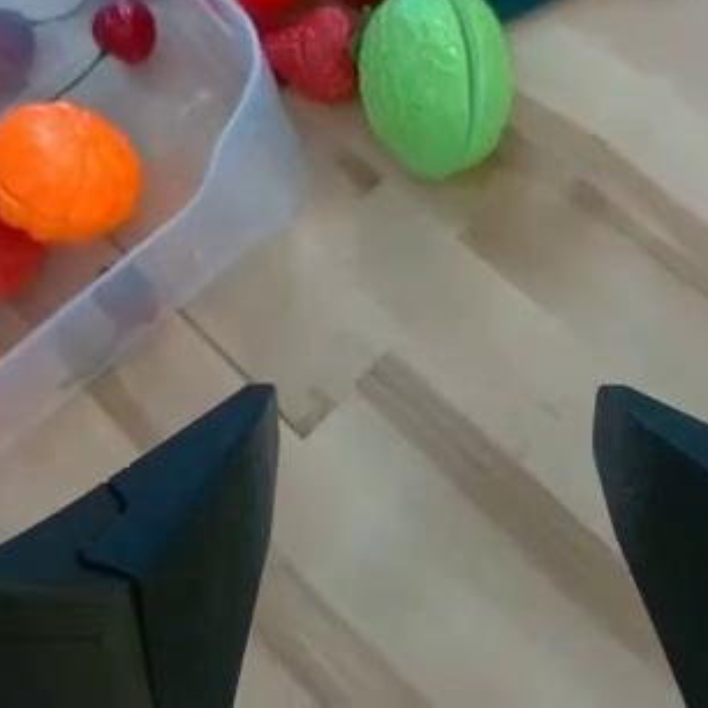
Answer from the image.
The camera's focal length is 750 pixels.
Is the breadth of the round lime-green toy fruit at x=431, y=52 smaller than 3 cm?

No.

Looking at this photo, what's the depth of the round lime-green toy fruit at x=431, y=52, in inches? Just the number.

9.3

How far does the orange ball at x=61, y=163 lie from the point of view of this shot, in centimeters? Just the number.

24.5

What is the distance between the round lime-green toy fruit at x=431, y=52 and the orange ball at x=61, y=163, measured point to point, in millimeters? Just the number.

125

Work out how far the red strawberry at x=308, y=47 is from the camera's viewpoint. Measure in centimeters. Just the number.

26.5

